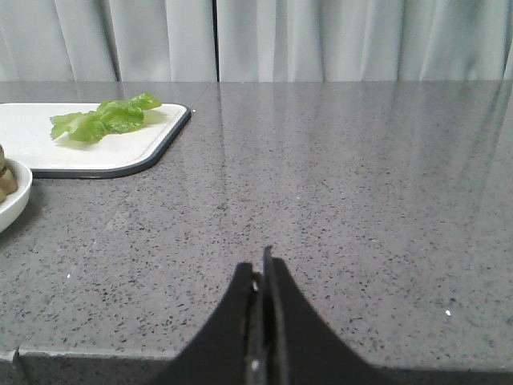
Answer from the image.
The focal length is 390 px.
gap fingertips the bright green ruffled lettuce leaf at (x=116, y=116)	17 inches.
